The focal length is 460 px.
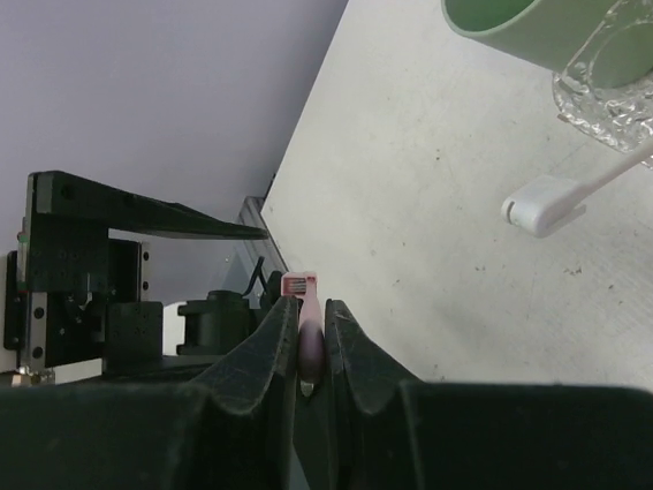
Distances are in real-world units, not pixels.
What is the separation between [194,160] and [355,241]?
34.9cm

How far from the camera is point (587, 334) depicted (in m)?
0.302

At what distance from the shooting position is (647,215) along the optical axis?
0.282 meters

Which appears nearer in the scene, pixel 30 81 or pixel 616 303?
pixel 616 303

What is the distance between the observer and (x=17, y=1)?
1.743 feet

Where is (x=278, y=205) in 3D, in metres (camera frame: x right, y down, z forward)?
(-0.077, -0.062, 0.725)

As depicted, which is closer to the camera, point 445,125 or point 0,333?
point 0,333

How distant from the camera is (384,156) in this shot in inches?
20.11

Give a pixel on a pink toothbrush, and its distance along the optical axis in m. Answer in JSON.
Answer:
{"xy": [308, 307], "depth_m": 0.134}

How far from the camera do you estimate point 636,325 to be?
279 mm

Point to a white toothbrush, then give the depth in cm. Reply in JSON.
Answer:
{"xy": [553, 202], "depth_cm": 18.2}

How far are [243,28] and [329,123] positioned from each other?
0.629 feet

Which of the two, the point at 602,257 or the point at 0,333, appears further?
the point at 602,257

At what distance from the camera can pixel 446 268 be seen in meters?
0.413

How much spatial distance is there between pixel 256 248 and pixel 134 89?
0.300 m

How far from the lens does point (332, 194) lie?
1.939 ft

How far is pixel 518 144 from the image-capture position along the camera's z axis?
1.199 ft

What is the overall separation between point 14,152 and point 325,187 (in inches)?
17.38

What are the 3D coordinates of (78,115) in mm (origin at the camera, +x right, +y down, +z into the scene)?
(-349, -182, 632)
